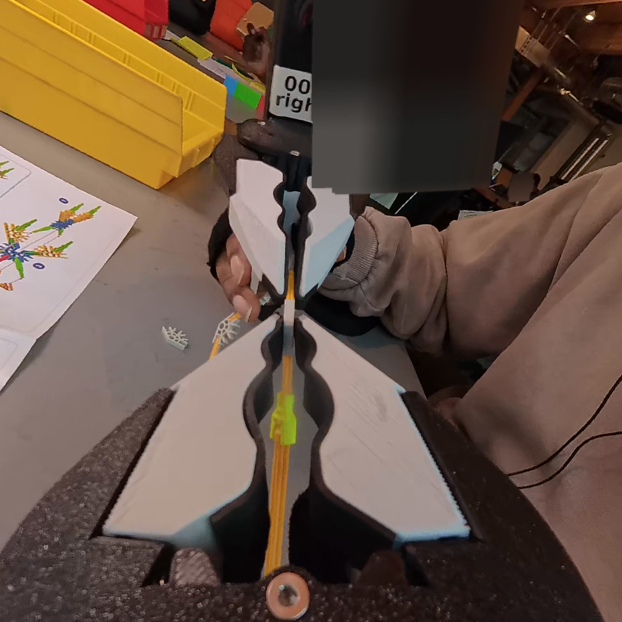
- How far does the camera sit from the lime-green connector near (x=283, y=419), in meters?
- 0.135 metres
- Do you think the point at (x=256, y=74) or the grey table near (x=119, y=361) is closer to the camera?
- The grey table near (x=119, y=361)
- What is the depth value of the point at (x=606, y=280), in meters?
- 0.293 metres
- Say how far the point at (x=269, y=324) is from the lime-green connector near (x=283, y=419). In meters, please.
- 0.037 metres
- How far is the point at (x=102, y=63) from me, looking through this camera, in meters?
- 0.378 metres
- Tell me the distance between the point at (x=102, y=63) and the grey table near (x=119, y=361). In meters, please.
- 0.311 metres
